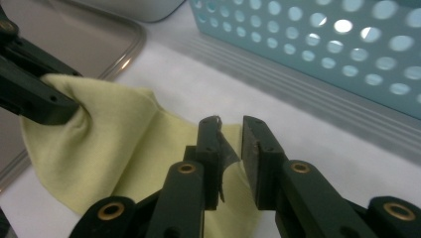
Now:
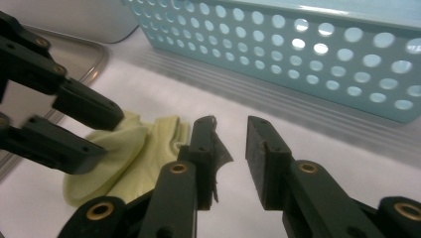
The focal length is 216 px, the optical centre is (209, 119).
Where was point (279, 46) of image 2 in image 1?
[397, 48]
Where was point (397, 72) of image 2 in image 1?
out of view
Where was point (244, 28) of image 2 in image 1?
[350, 20]
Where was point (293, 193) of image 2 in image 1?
on the gripper
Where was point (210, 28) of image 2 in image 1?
[294, 16]
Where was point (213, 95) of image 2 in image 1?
[278, 99]
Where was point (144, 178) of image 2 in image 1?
hidden
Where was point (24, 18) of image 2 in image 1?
out of view
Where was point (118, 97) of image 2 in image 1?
[159, 89]
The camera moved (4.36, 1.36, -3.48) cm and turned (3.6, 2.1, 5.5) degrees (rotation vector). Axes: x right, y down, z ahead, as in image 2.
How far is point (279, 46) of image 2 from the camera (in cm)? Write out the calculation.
In image 1: (397, 48)
Lens distortion: small
Corrected for the turn = (397, 48) rotated by (-3.6, -2.1, -5.5) degrees = (373, 48)
Parallax in x = 373 - 279 = 94 px
Pixels from centre = 373 - 209 = 164 px
Depth = (focal length * move right - pixels from centre * move ahead) / parallax = (216 * 4.36 - 164 * (-3.48)) / 94 = (941.76 - (-570.72)) / 94 = 1512.48 / 94 = 16.1 cm
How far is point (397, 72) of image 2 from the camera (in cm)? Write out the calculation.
In image 1: out of view, so can't triangulate
Depth by eye: about 12.8 cm
